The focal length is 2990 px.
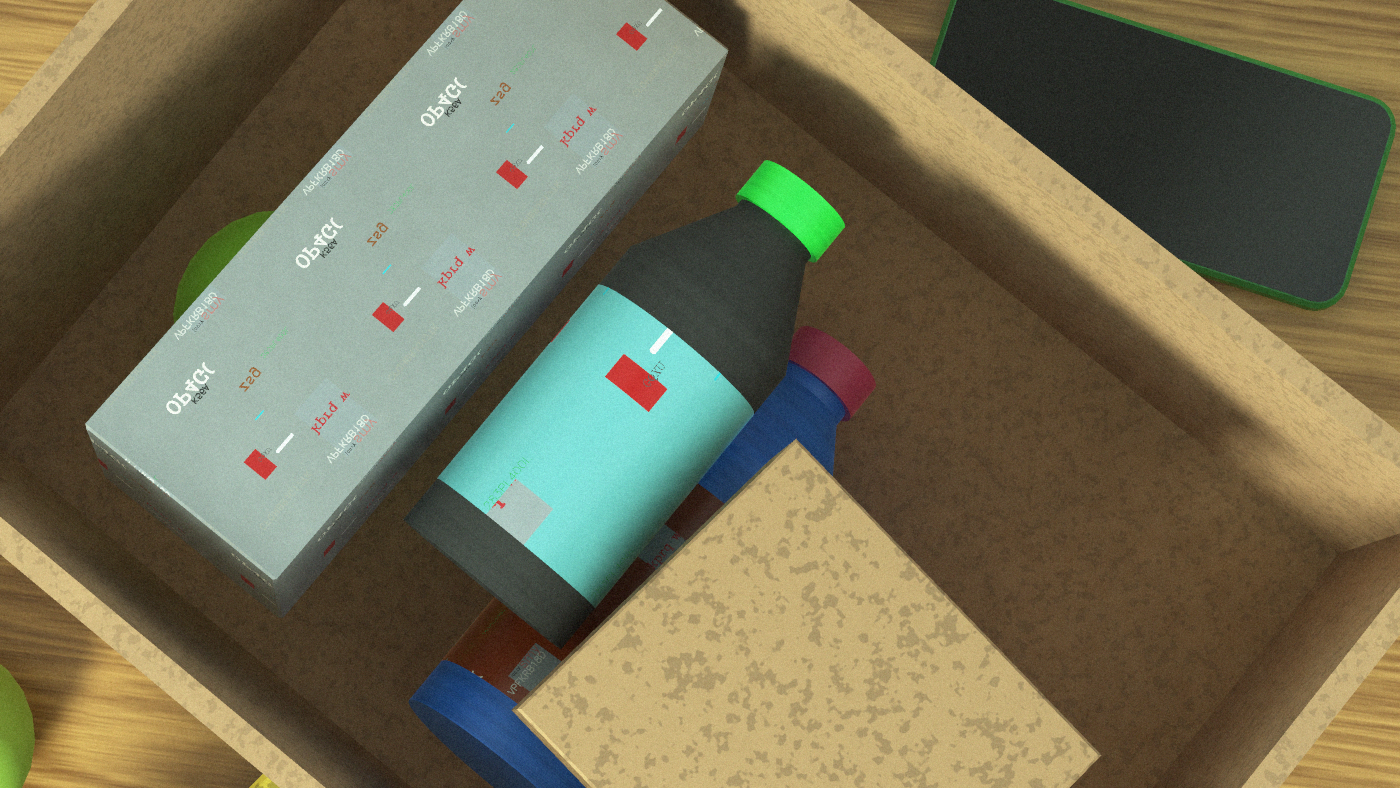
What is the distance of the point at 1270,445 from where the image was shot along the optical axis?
886 mm

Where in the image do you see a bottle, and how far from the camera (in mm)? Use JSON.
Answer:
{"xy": [629, 406], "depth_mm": 822}

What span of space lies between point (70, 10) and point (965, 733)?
0.404m

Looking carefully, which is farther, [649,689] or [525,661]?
[525,661]

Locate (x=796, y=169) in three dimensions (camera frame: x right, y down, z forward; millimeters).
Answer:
(31, -73, 976)

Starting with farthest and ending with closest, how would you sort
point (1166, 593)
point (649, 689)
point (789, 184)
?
point (1166, 593) > point (789, 184) > point (649, 689)

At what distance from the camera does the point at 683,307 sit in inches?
32.53

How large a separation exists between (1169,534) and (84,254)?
355 millimetres

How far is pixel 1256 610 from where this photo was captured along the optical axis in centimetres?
95.6

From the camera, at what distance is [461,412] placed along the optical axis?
970 mm

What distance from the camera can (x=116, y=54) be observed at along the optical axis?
835mm

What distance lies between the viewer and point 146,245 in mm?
978

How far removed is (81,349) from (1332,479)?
15.81 inches

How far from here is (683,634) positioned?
79.2 cm

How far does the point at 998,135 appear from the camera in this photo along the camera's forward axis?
2.646 feet

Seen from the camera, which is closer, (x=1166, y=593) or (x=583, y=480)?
(x=583, y=480)

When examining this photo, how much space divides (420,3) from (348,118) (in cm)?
4.5

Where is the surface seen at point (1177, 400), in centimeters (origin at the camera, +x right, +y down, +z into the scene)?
(14.8, 0.2, 92.7)
